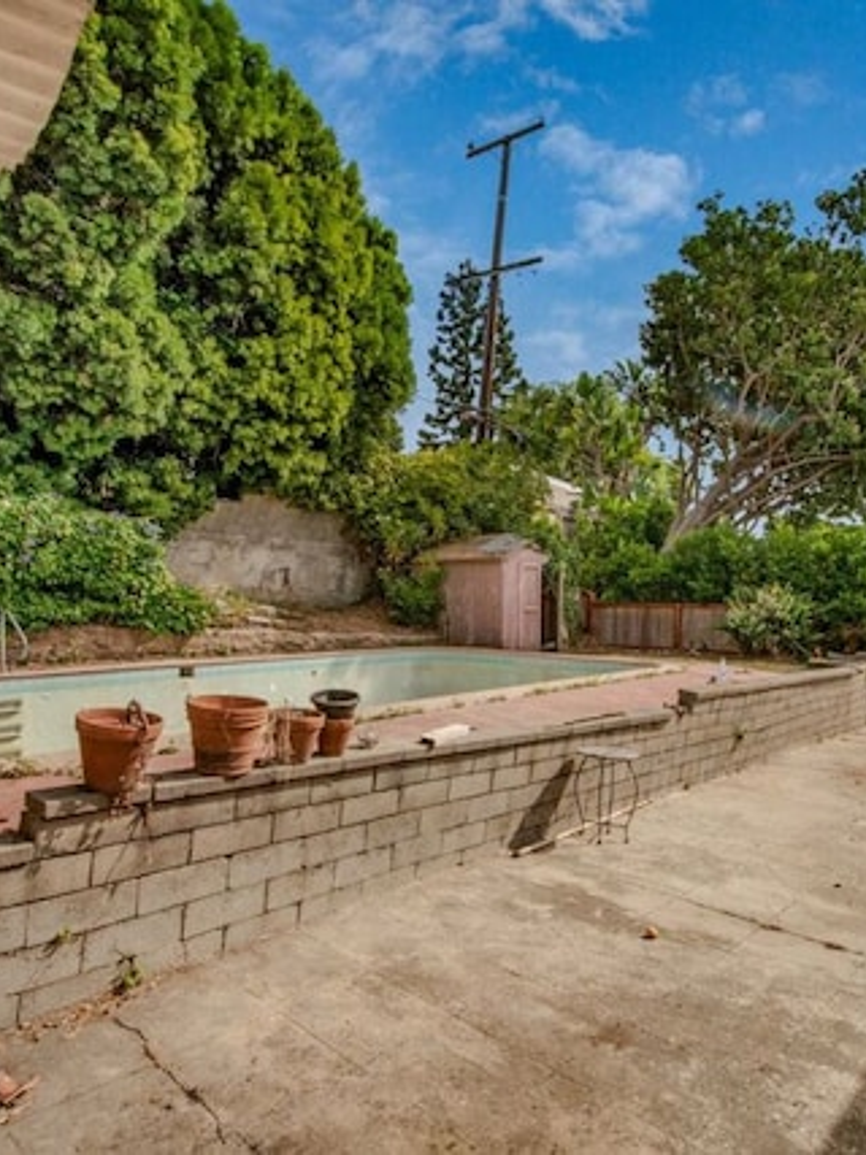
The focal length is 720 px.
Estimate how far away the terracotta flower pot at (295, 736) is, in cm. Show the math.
Endpoints: (298, 707), (298, 764)
True size: about 28.1 cm
Size in the image = 764 - 707 = 57 px
Distance from the camera = focal length * true size / size in the image = 720 * 28.1 / 57 = 354.9 cm
